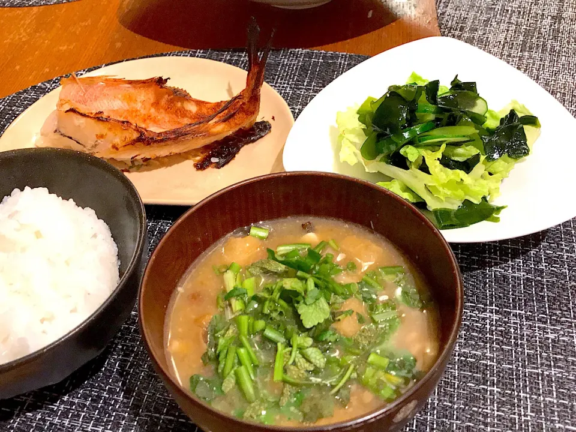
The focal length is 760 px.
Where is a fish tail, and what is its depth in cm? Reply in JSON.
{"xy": [254, 57], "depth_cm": 40.6}
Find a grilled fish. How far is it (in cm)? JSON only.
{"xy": [153, 114], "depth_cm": 40.1}
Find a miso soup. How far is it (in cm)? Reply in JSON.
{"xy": [302, 322], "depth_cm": 28.0}
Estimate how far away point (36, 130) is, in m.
0.408
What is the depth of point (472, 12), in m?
0.491
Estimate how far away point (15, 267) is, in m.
0.312
